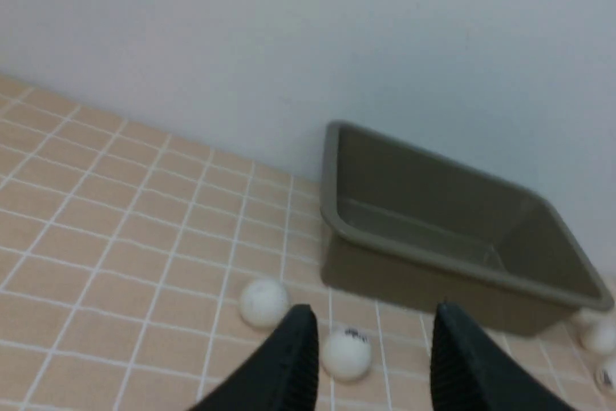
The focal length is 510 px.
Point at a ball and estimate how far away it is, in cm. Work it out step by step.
Position in the image: (264, 297)
Edge pixels: (239, 303), (288, 303)
Size in pixels = 288 − 239 = 49 px
True size ≈ 3.8 cm
Depth = focal length × true size / size in pixels = 510 × 3.8 / 49 = 39.6 cm
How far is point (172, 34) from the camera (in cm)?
52.8
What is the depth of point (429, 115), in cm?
59.3
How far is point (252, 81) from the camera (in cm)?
56.1
